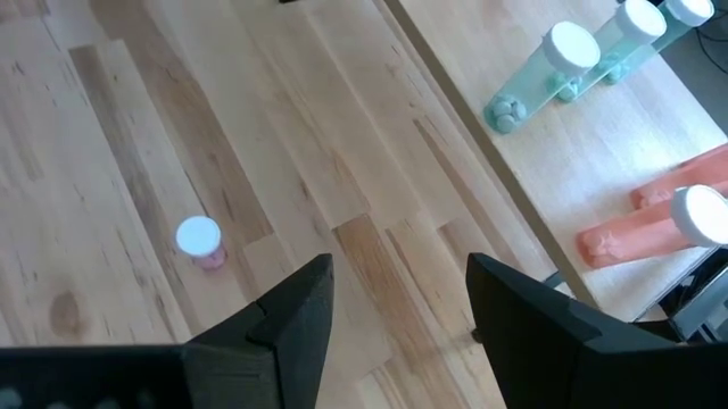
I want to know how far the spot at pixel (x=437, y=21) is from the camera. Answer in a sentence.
The range from the camera to the spot at pixel (x=437, y=21) is 239 millimeters.

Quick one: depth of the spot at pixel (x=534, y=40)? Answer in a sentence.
In this image, the depth of the spot at pixel (x=534, y=40) is roughly 257 millimeters.

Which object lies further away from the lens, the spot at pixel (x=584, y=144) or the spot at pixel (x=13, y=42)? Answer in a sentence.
Of the spot at pixel (x=584, y=144) and the spot at pixel (x=13, y=42), the one with the larger depth is the spot at pixel (x=13, y=42).

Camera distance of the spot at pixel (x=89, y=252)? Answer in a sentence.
The camera depth at the spot at pixel (x=89, y=252) is 270 millimeters.

